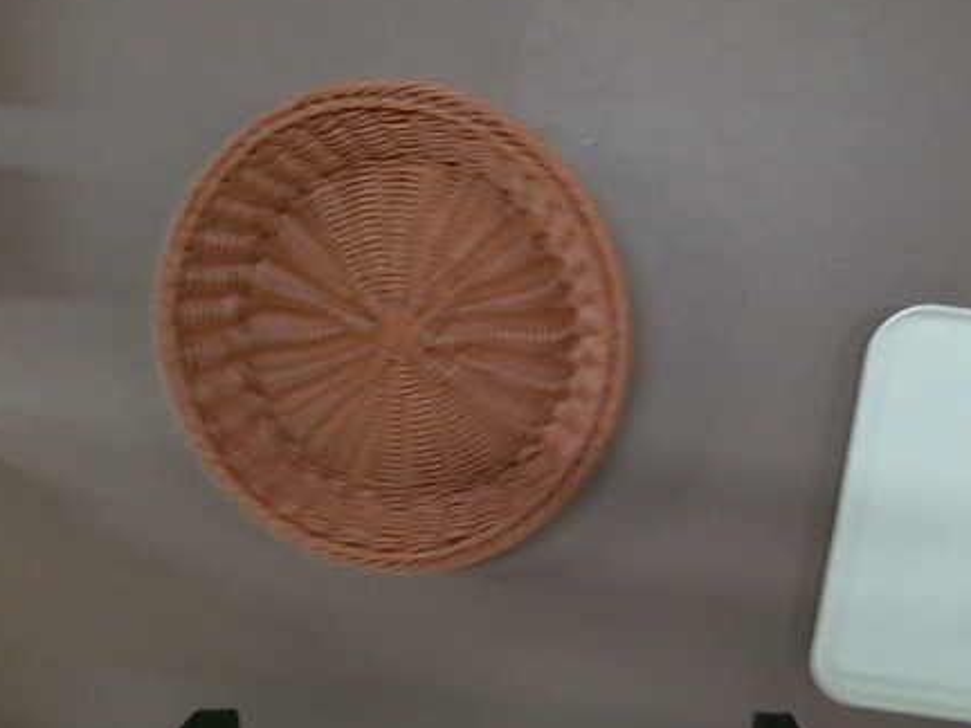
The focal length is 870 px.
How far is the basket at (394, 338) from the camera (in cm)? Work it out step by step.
Actual size ≈ 29.0 cm
Edge pixels: (394, 84), (394, 571)
Apparent size = 571 - 84 = 487 px
Distance = focal length · actual size / apparent size = 870 · 29.0 / 487 = 51.8 cm
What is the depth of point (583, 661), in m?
0.608
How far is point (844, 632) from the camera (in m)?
0.581
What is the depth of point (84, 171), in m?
0.579
